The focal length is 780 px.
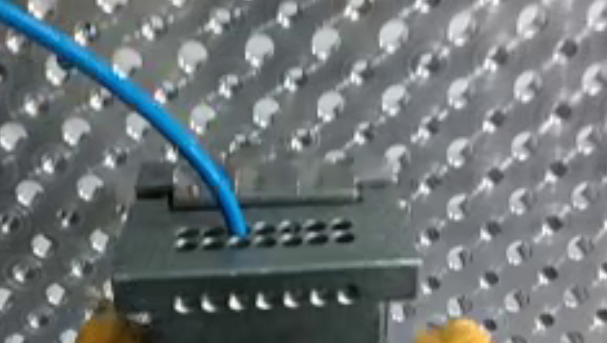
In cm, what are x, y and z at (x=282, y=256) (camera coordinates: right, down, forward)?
(-0.3, 1.1, 10.3)

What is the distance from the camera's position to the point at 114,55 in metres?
0.234

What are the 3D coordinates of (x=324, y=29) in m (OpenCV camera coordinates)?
(0.006, -0.042, 0.233)

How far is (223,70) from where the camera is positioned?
0.779 ft

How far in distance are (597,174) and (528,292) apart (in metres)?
0.048

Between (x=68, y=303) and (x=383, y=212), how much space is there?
190mm

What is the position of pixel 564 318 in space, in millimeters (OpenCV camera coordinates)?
(93, 53, 280)

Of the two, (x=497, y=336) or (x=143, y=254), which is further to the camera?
(x=497, y=336)

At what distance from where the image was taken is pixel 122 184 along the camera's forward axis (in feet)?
0.827

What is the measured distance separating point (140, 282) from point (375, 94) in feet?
0.502

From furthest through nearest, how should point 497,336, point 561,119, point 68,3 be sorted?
1. point 497,336
2. point 561,119
3. point 68,3

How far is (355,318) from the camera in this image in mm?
106

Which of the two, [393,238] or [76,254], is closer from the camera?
[393,238]

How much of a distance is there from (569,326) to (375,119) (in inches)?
4.29

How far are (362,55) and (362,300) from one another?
0.143 m

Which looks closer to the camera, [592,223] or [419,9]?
[419,9]

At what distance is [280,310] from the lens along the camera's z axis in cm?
10.4

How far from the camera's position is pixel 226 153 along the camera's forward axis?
0.248 meters

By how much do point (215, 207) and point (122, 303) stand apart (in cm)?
2.0

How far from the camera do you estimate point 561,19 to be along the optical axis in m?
0.235

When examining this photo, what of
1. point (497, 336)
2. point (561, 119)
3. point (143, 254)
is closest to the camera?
point (143, 254)

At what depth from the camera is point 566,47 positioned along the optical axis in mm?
239

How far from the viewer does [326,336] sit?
0.107 metres
